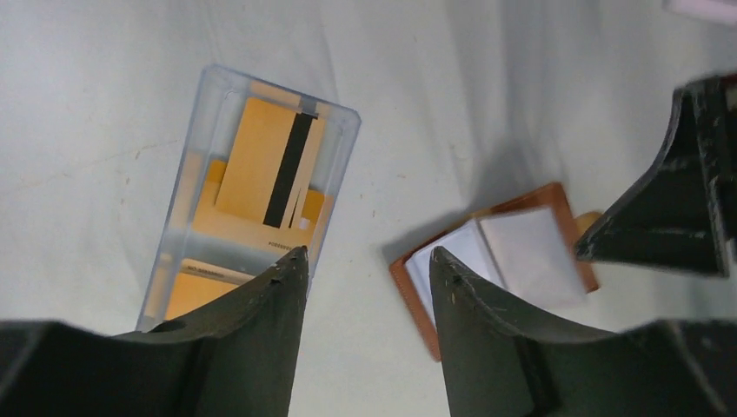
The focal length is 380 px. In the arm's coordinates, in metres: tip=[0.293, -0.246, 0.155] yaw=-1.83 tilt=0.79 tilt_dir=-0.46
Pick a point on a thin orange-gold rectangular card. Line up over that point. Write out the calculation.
Thin orange-gold rectangular card: at (235, 230)
Where the gripper would land: (333, 216)
Gap right in the image ≈ -0.073 m
Gap up in the image ≈ -0.009 m
Image right, in the arm's axes = (cos(yaw), sin(yaw)) = (cos(-1.83), sin(-1.83)) = (-0.256, -0.967)
Image up, in the arm's axes = (-sin(yaw), cos(yaw)) = (0.967, -0.256)
Move = gap right × image right + gap up × image up = -0.073 × (-0.256, -0.967) + (-0.009) × (0.967, -0.256) = (0.010, 0.073) m
New position = tip + move = (0.293, -0.246) + (0.010, 0.073) = (0.303, -0.173) m
Length of the move = √(0.010² + 0.073²) = 0.074 m
Lined up already (within 0.02 m)? 0.074 ≥ 0.02, so no
